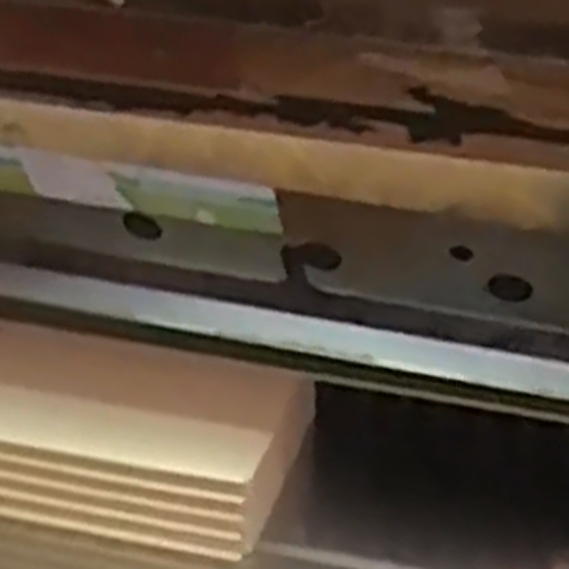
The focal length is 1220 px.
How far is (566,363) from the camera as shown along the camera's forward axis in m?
0.650

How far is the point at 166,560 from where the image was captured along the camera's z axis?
0.763 m

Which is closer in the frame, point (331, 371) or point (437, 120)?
point (437, 120)

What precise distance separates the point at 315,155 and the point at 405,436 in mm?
362

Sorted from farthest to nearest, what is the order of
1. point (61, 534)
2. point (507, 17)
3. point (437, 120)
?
point (61, 534) > point (437, 120) > point (507, 17)

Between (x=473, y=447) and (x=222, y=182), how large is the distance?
0.348m

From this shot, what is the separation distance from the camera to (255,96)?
1.608ft

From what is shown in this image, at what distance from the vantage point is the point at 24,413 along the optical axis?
785mm

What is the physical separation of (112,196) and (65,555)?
0.265 metres

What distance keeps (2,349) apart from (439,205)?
36.8 centimetres

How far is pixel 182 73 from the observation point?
48.8 centimetres

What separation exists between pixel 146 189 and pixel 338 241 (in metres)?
0.100

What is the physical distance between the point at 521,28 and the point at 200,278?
315 mm

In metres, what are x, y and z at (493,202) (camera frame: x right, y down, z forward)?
(0.095, -0.037, 0.550)

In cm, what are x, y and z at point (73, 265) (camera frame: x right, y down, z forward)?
(-11.8, -1.1, 69.6)

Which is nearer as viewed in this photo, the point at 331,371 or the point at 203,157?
the point at 203,157

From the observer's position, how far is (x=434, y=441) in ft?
2.815

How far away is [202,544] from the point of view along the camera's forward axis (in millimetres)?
753

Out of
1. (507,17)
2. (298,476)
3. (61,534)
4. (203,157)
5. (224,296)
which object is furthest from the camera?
(298,476)

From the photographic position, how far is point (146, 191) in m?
0.616

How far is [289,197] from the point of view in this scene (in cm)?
58.8

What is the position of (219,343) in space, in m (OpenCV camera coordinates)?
(-0.037, 0.033, 0.704)
